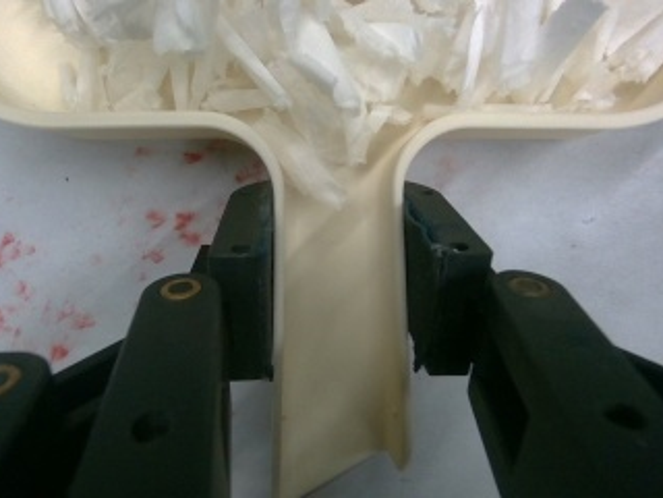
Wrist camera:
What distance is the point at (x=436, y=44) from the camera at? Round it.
approximately 9 centimeters
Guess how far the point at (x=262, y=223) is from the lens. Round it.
approximately 8 centimeters
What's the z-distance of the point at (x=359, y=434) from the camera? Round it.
approximately 10 centimeters
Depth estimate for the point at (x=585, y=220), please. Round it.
approximately 11 centimeters
